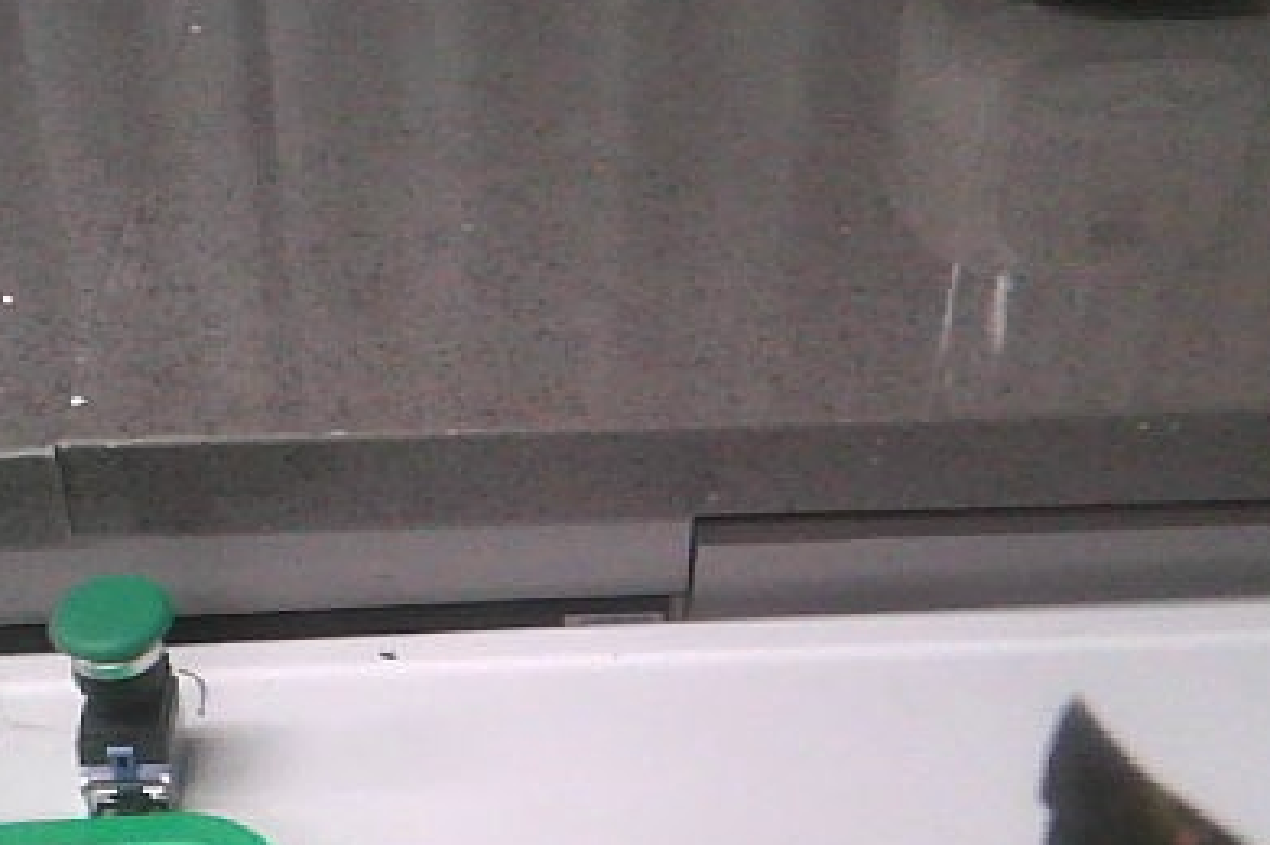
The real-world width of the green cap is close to four centimetres.
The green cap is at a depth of fifty-one centimetres.
